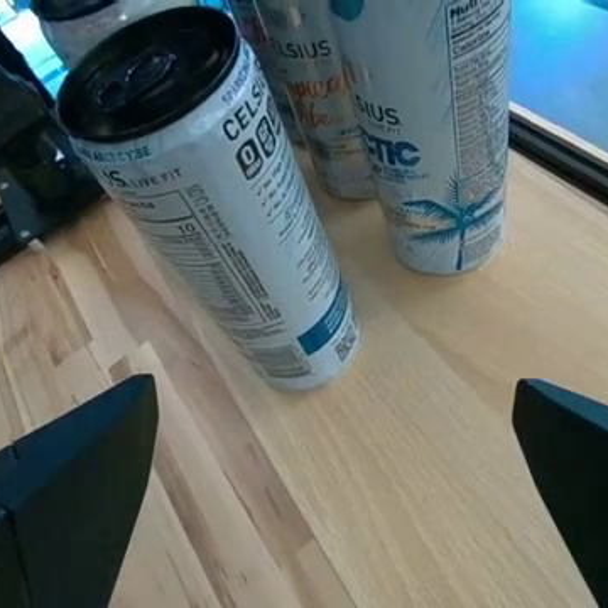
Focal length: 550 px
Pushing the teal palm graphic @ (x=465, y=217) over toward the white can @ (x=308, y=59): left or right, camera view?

left

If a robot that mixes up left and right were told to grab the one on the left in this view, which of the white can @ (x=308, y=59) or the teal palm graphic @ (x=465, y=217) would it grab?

the teal palm graphic

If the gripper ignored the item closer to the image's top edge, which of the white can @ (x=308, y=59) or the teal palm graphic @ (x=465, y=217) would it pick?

the teal palm graphic

